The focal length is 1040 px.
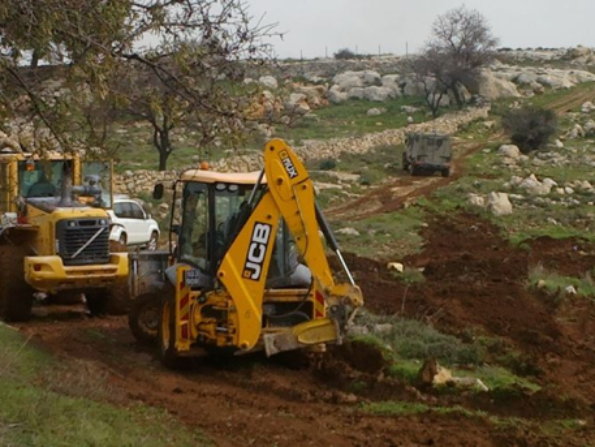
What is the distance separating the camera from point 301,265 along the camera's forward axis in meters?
12.6

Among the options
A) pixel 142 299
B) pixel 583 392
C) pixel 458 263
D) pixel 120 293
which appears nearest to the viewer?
pixel 583 392

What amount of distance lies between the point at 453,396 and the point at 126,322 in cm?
642

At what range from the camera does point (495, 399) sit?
11.2 metres

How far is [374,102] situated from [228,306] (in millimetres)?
63939

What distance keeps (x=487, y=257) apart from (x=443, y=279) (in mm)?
3389

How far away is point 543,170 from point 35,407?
36.2 m

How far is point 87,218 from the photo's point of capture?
50.6 ft

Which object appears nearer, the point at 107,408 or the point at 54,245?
the point at 107,408

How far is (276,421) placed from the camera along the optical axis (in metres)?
10.2

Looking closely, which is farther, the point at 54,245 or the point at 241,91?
the point at 54,245

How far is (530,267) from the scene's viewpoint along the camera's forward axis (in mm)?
21261

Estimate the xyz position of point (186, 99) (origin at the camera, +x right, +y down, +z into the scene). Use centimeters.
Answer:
(-97, -108, 909)

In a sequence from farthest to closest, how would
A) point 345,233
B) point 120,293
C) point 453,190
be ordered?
point 453,190
point 345,233
point 120,293

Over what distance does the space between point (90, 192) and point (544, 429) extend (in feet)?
28.5

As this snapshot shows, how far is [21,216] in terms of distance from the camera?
16.1 meters

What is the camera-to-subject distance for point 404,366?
40.2 feet

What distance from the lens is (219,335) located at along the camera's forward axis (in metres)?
11.8

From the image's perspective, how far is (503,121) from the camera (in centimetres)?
5317

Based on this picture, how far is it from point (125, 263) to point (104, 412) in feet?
21.2

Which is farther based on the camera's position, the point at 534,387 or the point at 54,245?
the point at 54,245

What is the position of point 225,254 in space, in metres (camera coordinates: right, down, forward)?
(-0.80, 0.35, 11.58)

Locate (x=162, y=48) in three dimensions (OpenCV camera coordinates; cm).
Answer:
(-116, -150, 892)
